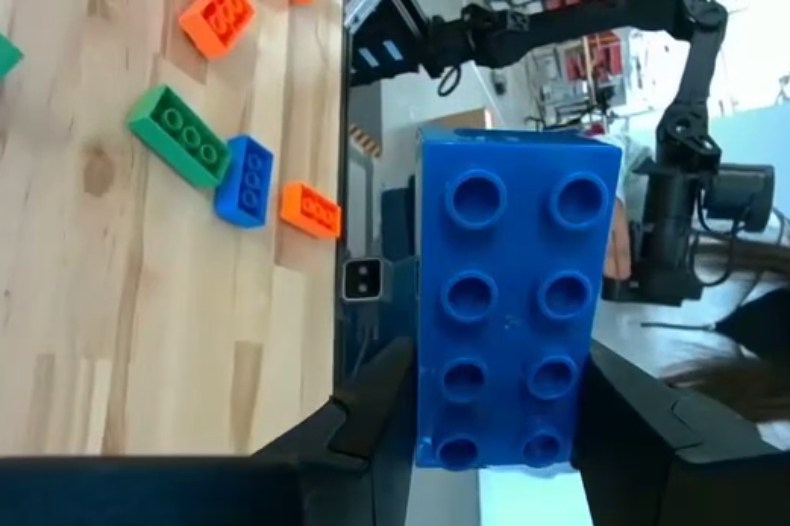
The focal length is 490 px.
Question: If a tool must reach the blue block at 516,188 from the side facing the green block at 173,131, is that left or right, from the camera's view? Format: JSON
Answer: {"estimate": "left"}

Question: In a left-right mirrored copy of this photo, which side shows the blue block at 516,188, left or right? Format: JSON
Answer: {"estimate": "left"}

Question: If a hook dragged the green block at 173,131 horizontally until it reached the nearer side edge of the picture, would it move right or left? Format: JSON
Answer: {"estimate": "left"}

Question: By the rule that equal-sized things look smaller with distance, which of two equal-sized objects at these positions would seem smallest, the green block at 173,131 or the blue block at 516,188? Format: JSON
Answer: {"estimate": "the green block"}

